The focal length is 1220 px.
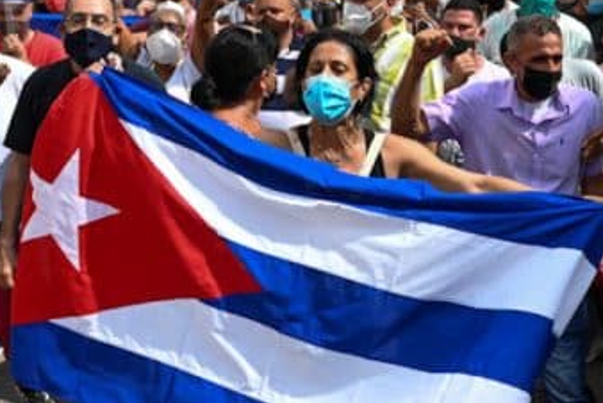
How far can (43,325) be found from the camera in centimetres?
397

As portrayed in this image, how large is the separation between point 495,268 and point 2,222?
2088mm

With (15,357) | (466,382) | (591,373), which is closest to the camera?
(466,382)

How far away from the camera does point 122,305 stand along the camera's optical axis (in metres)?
3.85

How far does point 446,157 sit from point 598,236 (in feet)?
6.26

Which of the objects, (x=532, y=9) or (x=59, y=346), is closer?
(x=59, y=346)

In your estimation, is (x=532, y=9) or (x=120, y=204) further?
(x=532, y=9)

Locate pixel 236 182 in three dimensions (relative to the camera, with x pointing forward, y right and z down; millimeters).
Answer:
(3745, -199, -57)

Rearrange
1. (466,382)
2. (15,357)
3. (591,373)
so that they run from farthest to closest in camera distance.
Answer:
(591,373)
(15,357)
(466,382)

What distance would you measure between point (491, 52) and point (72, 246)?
3.64m

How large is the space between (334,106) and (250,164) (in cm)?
31

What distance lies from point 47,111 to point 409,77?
1366 millimetres

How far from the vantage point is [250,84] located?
160 inches

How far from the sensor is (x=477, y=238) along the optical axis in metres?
3.47

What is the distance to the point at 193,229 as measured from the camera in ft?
12.4

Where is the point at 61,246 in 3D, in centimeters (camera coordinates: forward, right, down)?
(399, -78, 15)

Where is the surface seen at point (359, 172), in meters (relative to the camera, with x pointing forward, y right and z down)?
(3.80, 0.18, -0.09)

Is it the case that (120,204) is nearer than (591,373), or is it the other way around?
(120,204)

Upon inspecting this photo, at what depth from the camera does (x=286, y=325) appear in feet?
11.8

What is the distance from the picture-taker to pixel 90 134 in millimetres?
4020

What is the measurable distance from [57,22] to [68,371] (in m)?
5.56

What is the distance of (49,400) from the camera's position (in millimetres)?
5497

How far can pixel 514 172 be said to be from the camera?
4412 millimetres
